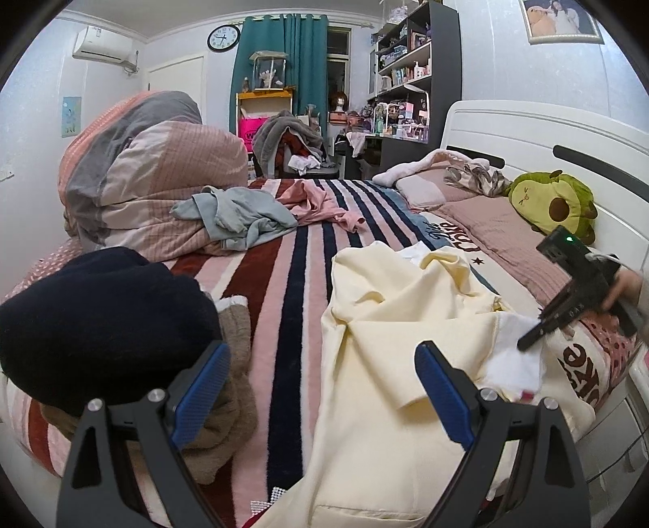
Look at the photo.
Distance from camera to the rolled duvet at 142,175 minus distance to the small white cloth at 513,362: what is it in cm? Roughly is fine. The rolled duvet at 142,175 is farther by 20 cm.
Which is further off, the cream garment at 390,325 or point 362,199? Point 362,199 is more distant.
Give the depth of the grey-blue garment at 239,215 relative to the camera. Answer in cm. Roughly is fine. Approximately 56 cm.
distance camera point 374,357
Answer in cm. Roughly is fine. I'd estimate 27 cm.
